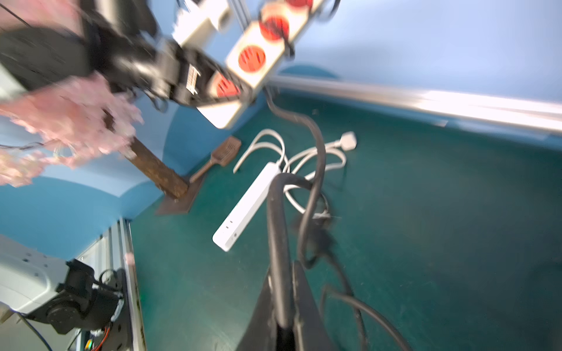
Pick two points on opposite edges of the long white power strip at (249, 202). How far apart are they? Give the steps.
True size ≈ 23.3 cm
Edge pixels: (218, 245), (278, 166)
Size in pixels = sqrt((278 - 218)^2 + (245 - 166)^2) = 99 px
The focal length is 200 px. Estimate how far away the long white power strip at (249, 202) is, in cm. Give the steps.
Distance = focal length * true size / size in pixels = 200 * 23.3 / 99 = 47.1 cm
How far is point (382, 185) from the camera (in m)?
0.41
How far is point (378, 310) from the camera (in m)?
0.29
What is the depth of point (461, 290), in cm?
27.0
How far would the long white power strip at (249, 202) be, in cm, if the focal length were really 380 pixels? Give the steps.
Distance = focal length * true size / size in pixels = 380 * 23.3 / 99 = 89.4 cm
